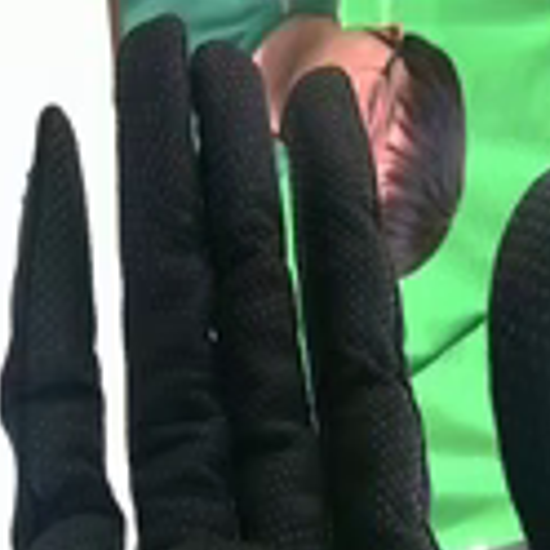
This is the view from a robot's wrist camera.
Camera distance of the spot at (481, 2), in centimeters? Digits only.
136

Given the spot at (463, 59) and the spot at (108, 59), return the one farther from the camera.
spot at (463, 59)

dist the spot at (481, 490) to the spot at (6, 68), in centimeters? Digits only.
143

